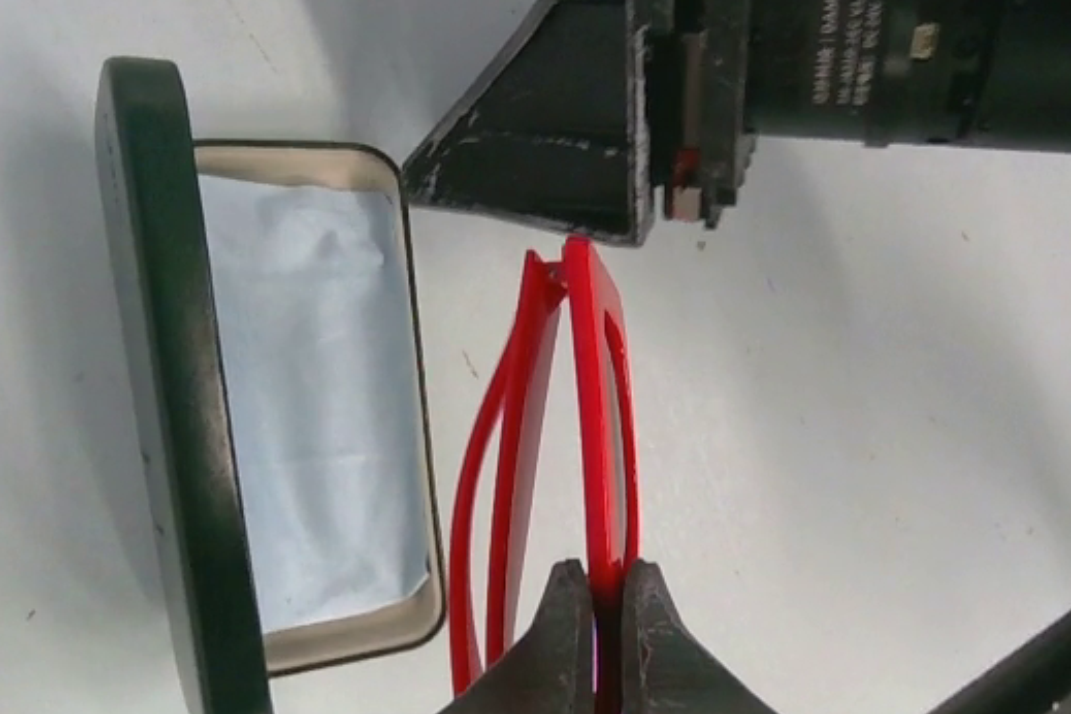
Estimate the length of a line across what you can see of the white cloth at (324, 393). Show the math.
Physical size ≈ 13.7 cm
Edges: (299, 189), (352, 613)
Size in the image = √((352 − 299)² + (613 − 189)²) = 427 px
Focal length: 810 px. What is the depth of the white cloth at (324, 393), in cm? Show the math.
Depth = focal length × physical size ÷ size in the image = 810 × 13.7 ÷ 427 = 26.0 cm
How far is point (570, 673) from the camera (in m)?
0.09
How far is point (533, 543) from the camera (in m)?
0.29
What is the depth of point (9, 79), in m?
0.22
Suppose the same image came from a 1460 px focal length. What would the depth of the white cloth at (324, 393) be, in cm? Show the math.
Depth = focal length × physical size ÷ size in the image = 1460 × 13.7 ÷ 427 = 46.8 cm
